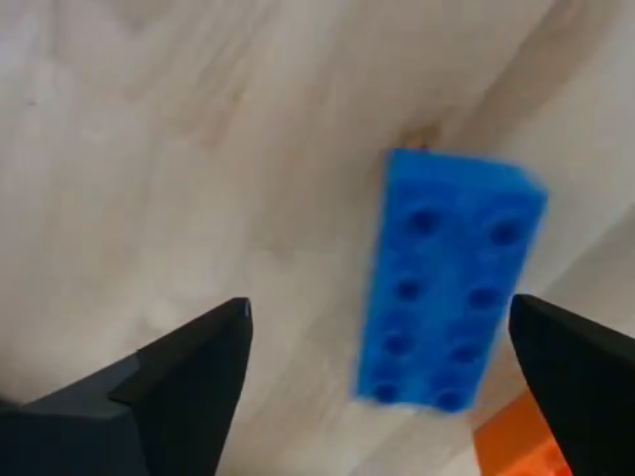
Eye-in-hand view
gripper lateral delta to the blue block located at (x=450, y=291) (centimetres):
1.5 to the right
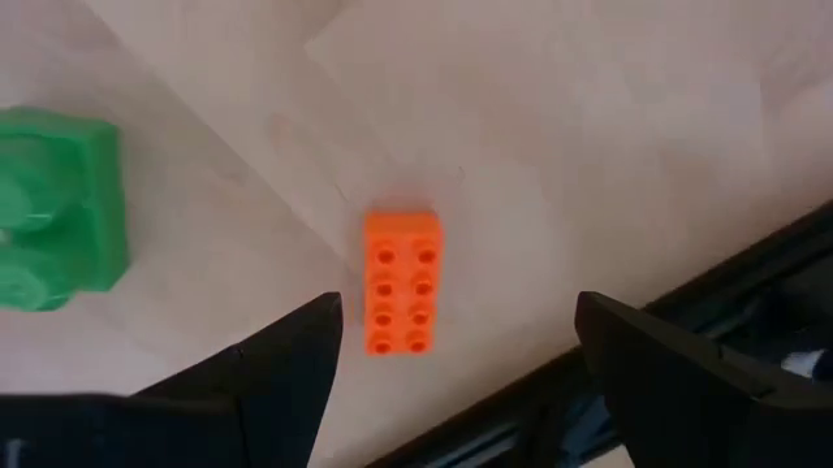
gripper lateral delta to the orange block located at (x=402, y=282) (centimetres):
1.7 to the left
